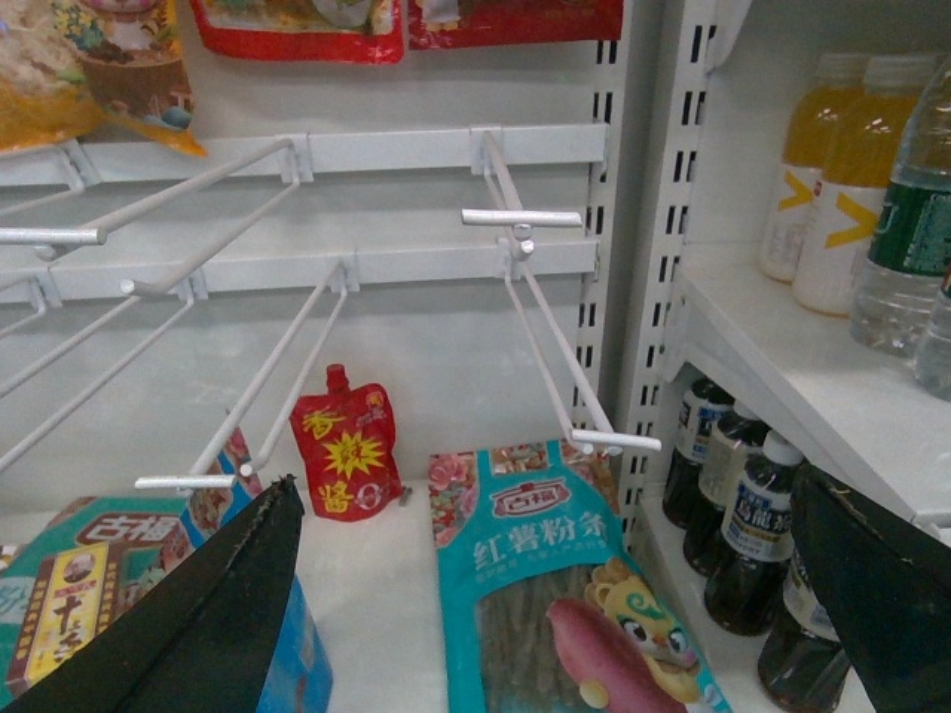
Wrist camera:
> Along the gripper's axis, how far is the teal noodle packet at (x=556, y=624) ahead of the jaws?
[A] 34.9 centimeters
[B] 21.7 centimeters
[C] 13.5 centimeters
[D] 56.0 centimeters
B
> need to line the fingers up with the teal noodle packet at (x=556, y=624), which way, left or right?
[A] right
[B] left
A
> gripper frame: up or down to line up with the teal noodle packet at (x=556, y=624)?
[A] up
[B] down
B
